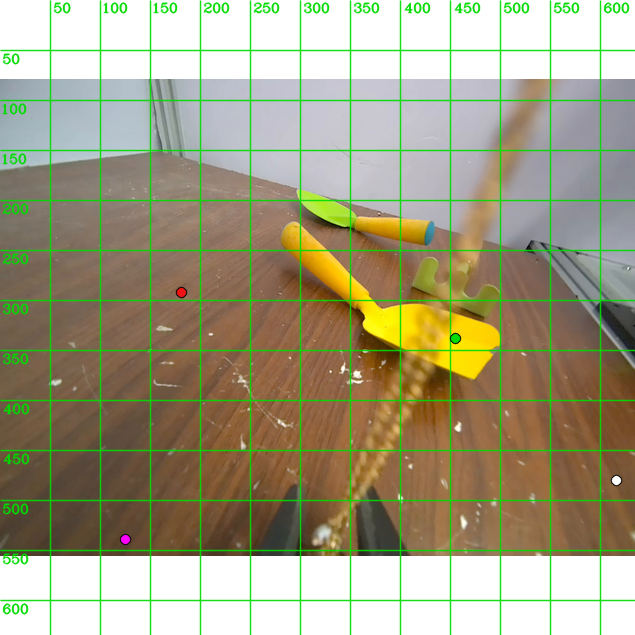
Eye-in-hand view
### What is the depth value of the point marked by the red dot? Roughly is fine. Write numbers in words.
Twenty-two centimetres.

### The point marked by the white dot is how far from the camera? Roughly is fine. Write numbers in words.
Fourteen centimetres.

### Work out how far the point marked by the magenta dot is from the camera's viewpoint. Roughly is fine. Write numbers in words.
Ten centimetres.

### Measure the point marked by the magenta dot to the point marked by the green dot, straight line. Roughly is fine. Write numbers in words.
Twenty-one centimetres.

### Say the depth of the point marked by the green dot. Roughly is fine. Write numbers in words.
Nineteen centimetres.

